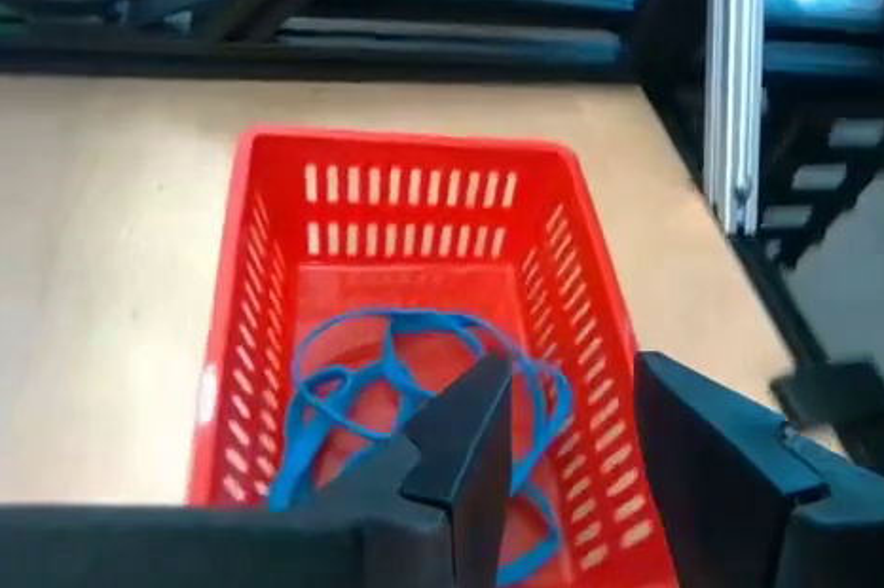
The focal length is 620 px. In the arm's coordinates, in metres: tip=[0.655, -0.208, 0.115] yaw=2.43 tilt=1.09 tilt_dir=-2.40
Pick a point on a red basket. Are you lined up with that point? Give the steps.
Red basket: pixel (279, 184)
Spot straight below the gripper: (473, 570)
Gap right in the picture ≈ -0.080 m
Gap up in the picture ≈ 0.103 m
Picture right, in the arm's axes = (cos(yaw), sin(yaw)) = (cos(2.43), sin(2.43)) = (-0.757, 0.653)
Picture up, in the arm's axes = (-sin(yaw), cos(yaw)) = (-0.653, -0.757)
Move = gap right * picture right + gap up * picture up = -0.080 * (-0.757, 0.653) + 0.103 * (-0.653, -0.757) = (-0.007, -0.130) m
Goal = tip + move = (0.655, -0.208) + (-0.007, -0.130) = (0.648, -0.338) m
Distance to move = sqrt((-0.007)^2 + (-0.130)^2) = 0.130 m
Lined up (within 0.02 m)? 0.130 >= 0.02, so no
